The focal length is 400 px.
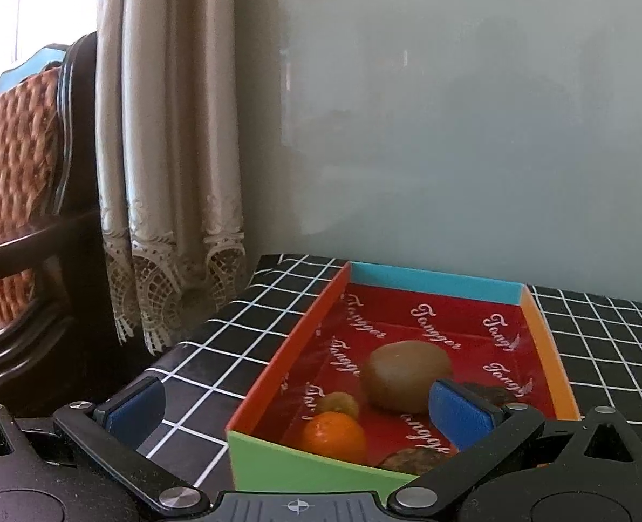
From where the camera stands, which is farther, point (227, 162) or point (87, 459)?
point (227, 162)

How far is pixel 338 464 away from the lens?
13.8 cm

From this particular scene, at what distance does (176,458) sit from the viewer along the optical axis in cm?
20.2

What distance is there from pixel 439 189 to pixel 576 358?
27.6cm

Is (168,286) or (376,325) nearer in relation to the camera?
(376,325)

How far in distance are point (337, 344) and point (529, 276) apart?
1.021ft

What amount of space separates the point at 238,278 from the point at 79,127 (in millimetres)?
358

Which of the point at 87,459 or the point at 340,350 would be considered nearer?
the point at 87,459

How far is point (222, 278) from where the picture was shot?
0.574 m

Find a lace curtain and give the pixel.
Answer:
[169, 127]

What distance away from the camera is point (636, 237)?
16.38 inches

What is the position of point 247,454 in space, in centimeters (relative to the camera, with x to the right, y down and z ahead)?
(-3.0, 7.9, 15.1)

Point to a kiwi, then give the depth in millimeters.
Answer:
(408, 377), 231 millimeters

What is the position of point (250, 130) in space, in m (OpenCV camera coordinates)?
(-0.102, -0.194, 0.570)

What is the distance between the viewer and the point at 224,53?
48.7 cm

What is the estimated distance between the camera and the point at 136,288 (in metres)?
0.523

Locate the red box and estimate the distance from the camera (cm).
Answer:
[283, 364], 21.8 cm

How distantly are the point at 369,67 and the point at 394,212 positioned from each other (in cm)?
19.9

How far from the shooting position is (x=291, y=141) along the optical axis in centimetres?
55.5

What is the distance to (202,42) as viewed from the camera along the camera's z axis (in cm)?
47.7
